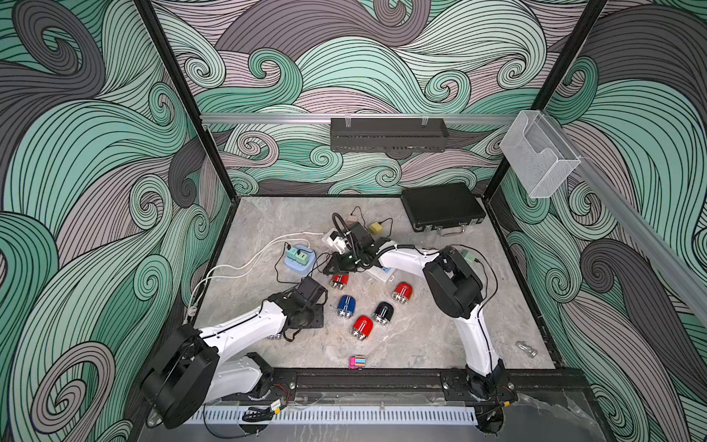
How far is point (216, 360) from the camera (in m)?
0.424
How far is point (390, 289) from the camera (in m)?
0.941
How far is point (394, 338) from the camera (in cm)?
83.8
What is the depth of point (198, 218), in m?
1.006
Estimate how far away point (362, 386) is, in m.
0.762
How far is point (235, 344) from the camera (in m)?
0.478
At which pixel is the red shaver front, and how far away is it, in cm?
(363, 326), 82.9 cm
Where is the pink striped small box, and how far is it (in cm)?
(354, 362), 76.6 cm
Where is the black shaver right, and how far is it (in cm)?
(383, 314), 85.5 cm
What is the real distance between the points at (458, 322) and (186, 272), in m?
0.877
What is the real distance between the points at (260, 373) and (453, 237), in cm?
83.5
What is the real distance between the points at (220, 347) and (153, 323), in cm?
48.6
